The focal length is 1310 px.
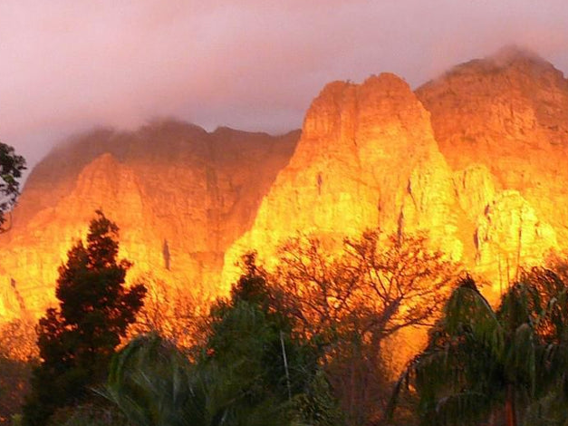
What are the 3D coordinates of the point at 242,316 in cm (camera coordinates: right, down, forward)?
(-83, 208, 2604)

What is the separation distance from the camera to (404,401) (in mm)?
35078

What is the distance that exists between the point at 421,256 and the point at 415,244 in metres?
0.51

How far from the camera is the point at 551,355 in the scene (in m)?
18.2

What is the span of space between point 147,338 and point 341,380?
22.3 meters

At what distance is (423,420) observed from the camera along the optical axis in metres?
19.2

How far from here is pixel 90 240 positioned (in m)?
39.5

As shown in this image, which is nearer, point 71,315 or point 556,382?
point 556,382

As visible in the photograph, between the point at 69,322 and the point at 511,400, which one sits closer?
the point at 511,400

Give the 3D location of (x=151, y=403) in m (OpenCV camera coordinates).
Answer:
(-1.36, 1.97, 13.44)

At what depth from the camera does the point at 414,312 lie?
43.7 m

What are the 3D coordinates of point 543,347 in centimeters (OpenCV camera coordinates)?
(365, 190, 1826)

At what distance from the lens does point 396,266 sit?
4361 centimetres

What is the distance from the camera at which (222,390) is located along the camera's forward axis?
13.3m

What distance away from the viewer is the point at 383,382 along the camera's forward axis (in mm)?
44243

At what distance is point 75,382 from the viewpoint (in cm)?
3550

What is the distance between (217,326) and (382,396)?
17181mm

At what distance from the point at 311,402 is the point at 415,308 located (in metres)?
20.4

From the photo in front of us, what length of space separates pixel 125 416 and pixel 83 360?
23.4m

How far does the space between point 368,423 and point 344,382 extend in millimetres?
2110
